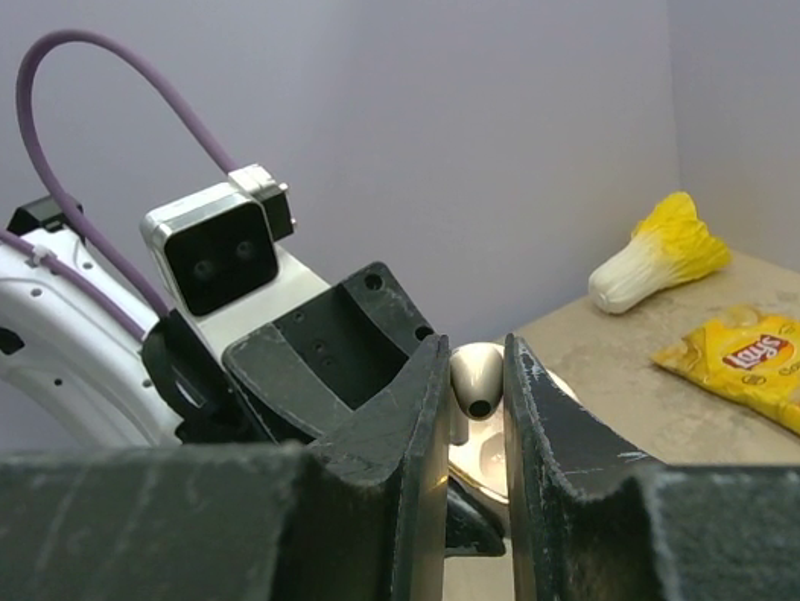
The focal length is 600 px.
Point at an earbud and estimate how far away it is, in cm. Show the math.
Location: (476, 362)
Edges: (476, 343), (476, 419)
Apparent size = 419 - 343 = 76 px
Actual size ≈ 1.8 cm
Depth = focal length · actual size / apparent size = 600 · 1.8 / 76 = 14.2 cm
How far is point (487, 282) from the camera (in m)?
0.892
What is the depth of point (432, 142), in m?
0.789
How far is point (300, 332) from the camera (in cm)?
23.9
